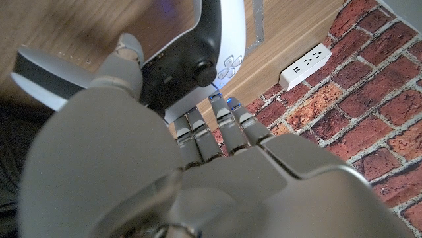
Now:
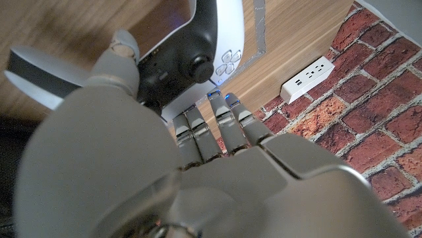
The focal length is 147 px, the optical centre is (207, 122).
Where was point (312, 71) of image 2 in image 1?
[310, 58]
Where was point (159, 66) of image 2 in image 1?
moved
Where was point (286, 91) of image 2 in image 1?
[284, 79]
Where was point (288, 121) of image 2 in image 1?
[286, 108]
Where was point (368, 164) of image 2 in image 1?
[361, 147]
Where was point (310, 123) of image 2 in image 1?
[308, 110]
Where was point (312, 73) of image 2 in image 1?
[310, 60]
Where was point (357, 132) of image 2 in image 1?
[352, 117]
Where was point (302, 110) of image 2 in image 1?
[300, 96]
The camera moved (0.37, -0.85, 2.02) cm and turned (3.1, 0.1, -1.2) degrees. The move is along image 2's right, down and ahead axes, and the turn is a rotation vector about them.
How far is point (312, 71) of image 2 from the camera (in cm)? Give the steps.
Same point in image 1: (310, 58)
Lens distortion: small, but non-square pixels can throw off triangulation
Depth ≈ 44.8 cm
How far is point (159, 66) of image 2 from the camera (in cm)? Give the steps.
Same point in image 1: it moved, so can't triangulate
Depth ≈ 10.2 cm
